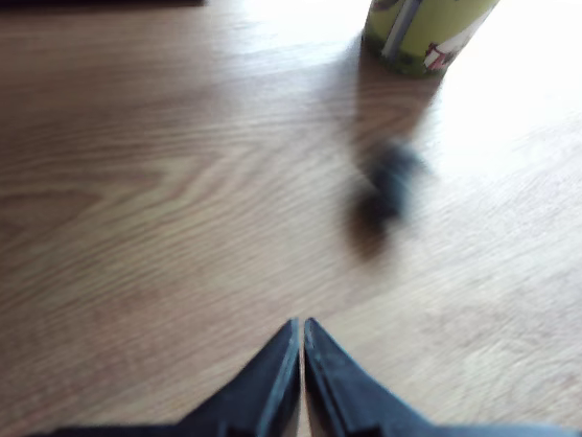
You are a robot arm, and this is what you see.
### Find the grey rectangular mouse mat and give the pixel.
Not in the image

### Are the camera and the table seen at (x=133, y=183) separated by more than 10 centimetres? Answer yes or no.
Yes

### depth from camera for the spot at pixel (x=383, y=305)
24.8 centimetres

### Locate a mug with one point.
(x=434, y=21)

